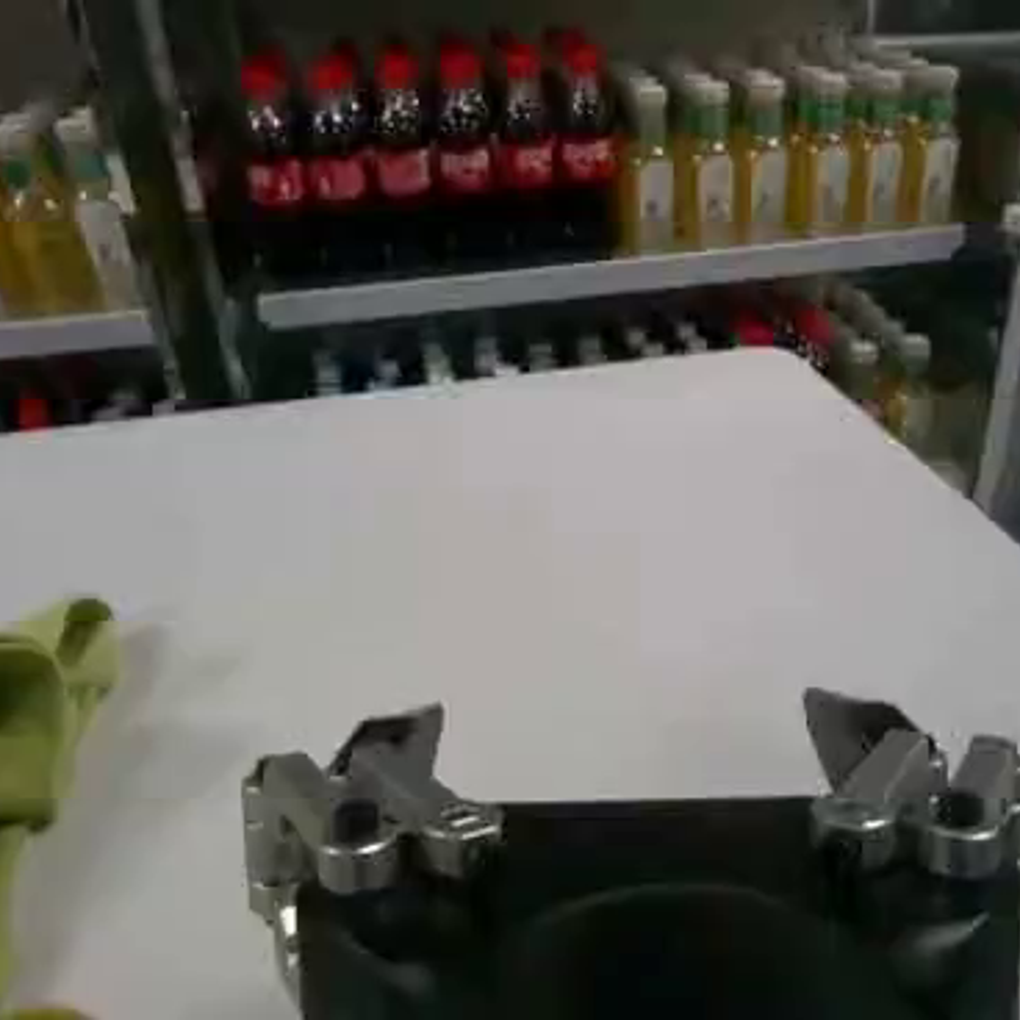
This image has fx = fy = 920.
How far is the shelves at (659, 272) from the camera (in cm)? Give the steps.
Actual size ~ 87.2 cm
Edges: (262, 314), (965, 240)
Apparent size = sqrt((965 - 262)**2 + (314 - 240)**2) = 707 px
Depth = focal length * actual size / apparent size = 920 * 87.2 / 707 = 113.5 cm
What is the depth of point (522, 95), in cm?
102.6
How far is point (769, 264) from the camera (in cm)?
113.1
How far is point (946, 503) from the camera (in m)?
0.471
